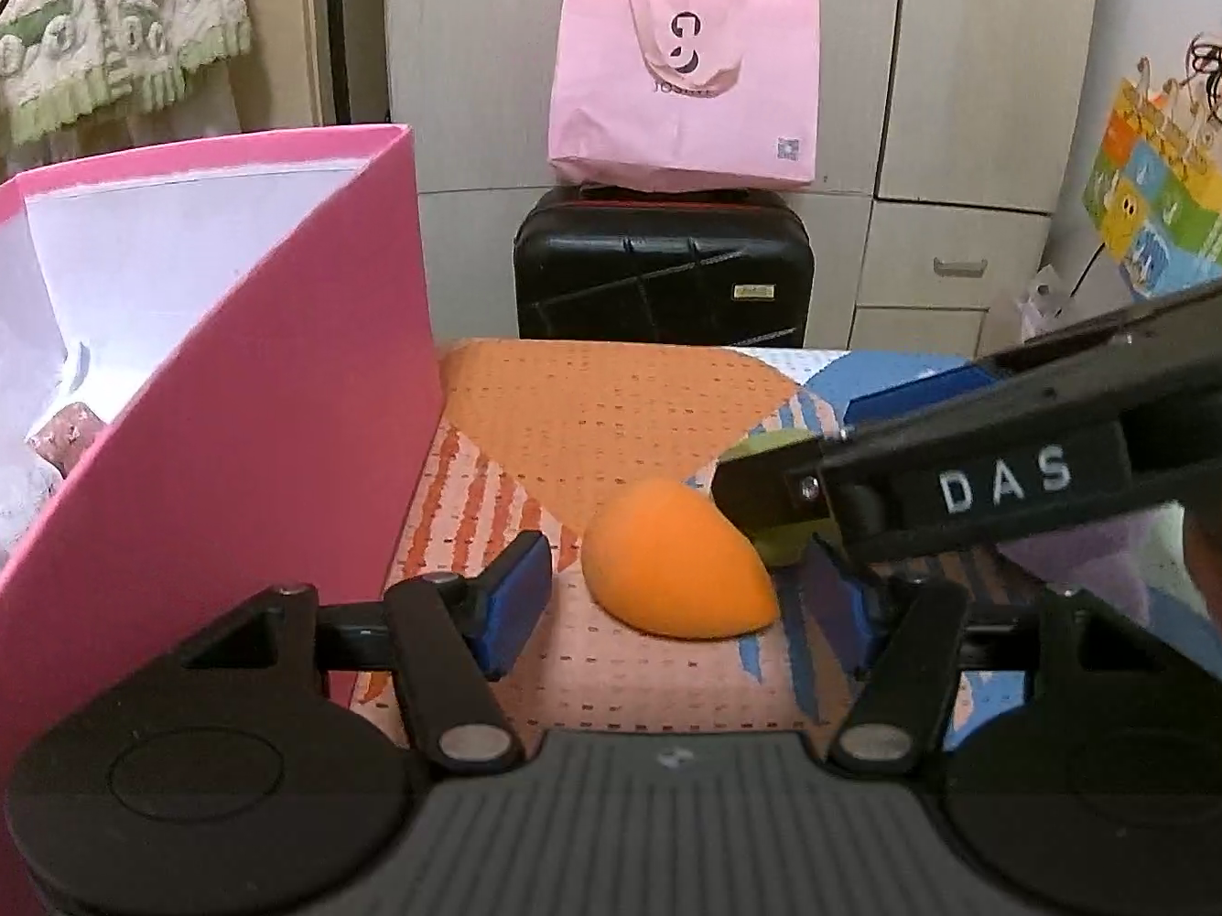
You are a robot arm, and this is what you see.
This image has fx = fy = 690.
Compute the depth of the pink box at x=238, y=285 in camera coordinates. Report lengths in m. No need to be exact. 0.10 meters or so.
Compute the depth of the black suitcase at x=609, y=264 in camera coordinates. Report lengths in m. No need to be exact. 0.76 meters or so.
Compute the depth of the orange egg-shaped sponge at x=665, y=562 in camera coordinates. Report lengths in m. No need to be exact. 0.16 meters or so.
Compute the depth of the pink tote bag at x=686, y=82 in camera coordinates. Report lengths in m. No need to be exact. 0.75 meters or so.
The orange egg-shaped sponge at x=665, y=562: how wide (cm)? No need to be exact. Something like 5 centimeters.
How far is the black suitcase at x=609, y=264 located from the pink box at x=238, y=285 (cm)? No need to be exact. About 67 centimeters, straight-line.
